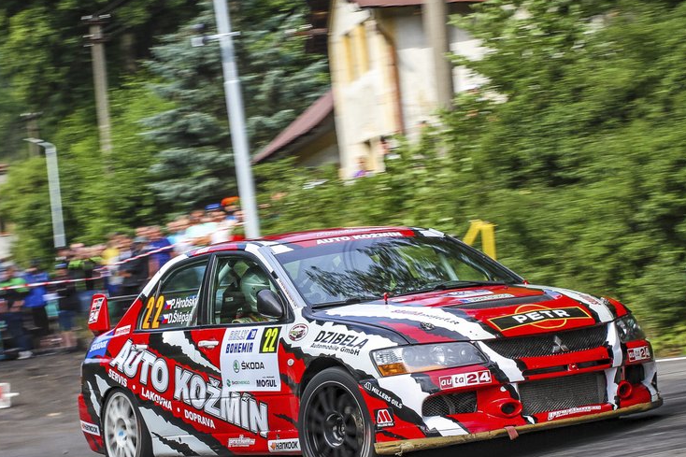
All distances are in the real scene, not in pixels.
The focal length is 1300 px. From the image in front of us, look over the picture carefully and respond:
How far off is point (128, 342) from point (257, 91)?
106 feet

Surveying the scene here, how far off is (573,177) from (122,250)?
31.3ft

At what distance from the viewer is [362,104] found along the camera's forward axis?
119ft

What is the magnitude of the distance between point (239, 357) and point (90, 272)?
15.5 meters

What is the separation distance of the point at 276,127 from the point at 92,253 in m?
18.2

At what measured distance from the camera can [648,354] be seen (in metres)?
7.94

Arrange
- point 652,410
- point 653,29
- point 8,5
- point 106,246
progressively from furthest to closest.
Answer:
1. point 8,5
2. point 106,246
3. point 653,29
4. point 652,410

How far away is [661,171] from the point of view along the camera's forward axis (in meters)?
14.5

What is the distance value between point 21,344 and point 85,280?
1.61 m

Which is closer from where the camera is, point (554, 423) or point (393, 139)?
point (554, 423)

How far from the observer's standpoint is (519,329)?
23.9ft

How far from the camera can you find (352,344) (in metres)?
7.36

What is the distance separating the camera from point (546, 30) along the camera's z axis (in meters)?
19.0

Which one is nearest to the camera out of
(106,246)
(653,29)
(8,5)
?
(653,29)

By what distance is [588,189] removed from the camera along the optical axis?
15.4 m

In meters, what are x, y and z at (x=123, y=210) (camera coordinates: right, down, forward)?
(-7.57, -0.61, 44.93)

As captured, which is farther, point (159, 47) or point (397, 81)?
point (159, 47)

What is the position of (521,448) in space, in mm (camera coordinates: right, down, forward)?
(1117, 1378, 8174)

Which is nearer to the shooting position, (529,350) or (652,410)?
(529,350)

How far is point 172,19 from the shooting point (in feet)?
167

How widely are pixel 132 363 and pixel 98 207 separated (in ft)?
123

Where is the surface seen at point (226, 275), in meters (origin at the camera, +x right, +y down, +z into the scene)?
(-0.79, 0.32, 8.87)

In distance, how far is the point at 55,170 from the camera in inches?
2568
